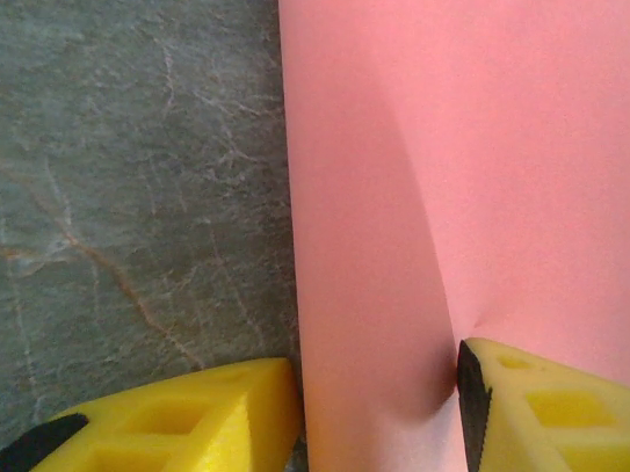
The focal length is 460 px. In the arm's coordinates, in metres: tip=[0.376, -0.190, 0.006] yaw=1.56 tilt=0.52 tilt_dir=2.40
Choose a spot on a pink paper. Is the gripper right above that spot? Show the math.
Pink paper: at (462, 59)
Where the gripper would land: (368, 363)
Offset right in the image ~ 0.020 m
Offset up in the image ~ 0.062 m
Image right, in the arm's axes = (cos(yaw), sin(yaw)) = (cos(1.56), sin(1.56)) = (0.011, 1.000)
Image up, in the arm's axes = (-sin(yaw), cos(yaw)) = (-1.000, 0.011)
Move = offset right * image right + offset up * image up = 0.020 * (0.011, 1.000) + 0.062 * (-1.000, 0.011) = (-0.062, 0.021) m
Target = tip + move = (0.376, -0.190) + (-0.062, 0.021) = (0.314, -0.169) m
Length of the move = sqrt((-0.062)**2 + 0.021**2) = 0.065 m
Lined up (within 0.02 m)? 0.065 >= 0.02, so no
